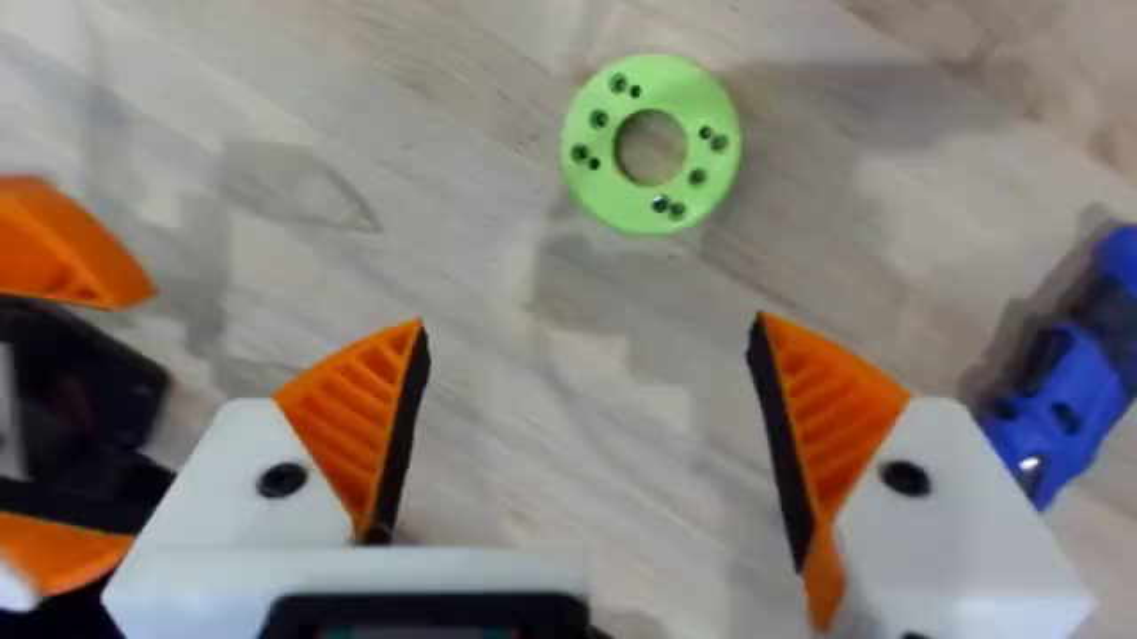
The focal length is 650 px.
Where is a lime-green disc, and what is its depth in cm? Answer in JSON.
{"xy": [652, 82], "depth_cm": 31.5}
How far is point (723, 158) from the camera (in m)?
0.32
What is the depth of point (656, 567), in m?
0.41
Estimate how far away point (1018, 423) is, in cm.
31.5
